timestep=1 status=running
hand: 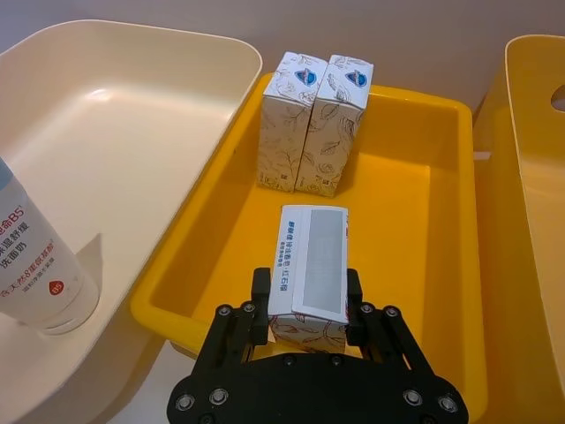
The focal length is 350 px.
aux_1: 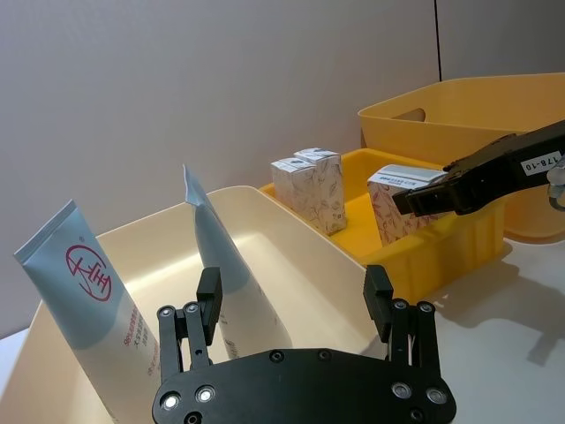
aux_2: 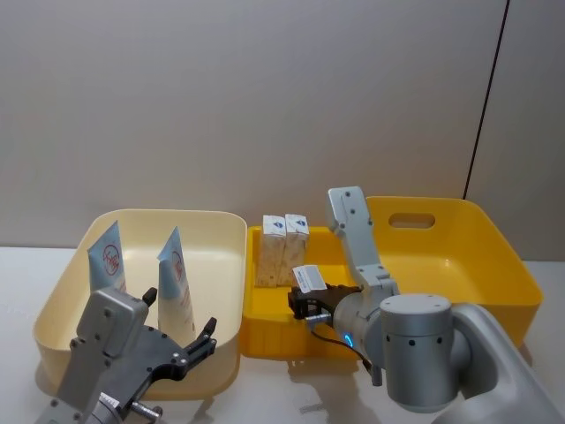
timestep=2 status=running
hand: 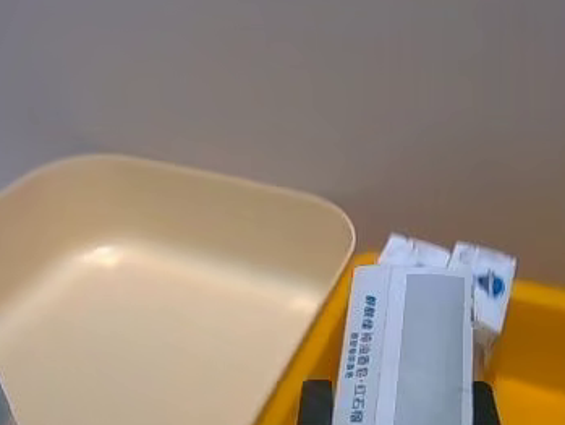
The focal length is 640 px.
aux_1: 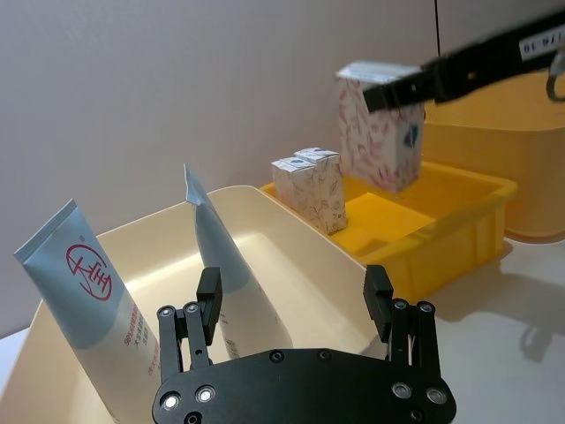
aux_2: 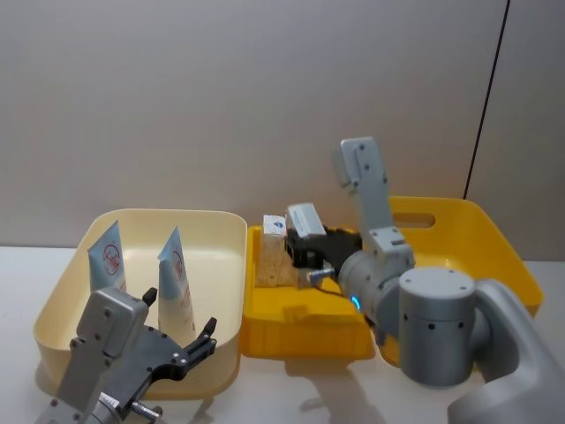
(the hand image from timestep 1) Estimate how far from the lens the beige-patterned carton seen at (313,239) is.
162 mm or so.
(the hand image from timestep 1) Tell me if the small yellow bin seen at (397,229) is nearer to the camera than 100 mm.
No
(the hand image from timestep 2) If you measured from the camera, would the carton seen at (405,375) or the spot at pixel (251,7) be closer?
The carton seen at (405,375) is nearer the lens.
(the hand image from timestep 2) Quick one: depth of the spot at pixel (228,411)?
That's 381 mm.
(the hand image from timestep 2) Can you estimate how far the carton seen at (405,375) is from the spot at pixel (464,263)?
It comes to 185 mm.
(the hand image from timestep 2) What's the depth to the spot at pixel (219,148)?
Around 449 mm.
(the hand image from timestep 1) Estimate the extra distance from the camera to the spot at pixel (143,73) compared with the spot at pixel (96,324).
143 mm behind.
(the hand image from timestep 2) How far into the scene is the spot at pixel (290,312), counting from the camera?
Somewhere near 449 mm.
